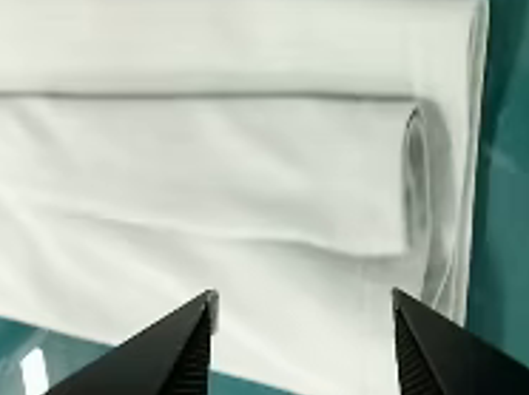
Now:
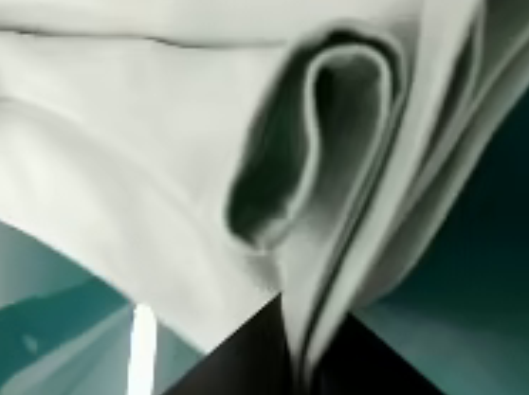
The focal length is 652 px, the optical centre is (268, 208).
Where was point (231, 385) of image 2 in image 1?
on the gripper
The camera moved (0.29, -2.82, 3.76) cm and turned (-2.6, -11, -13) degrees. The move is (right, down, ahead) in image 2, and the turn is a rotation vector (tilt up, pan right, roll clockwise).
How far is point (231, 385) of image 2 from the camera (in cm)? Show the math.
Match in image 1: it moves with the camera, so can't triangulate
Depth by eye ~ 11.3 cm
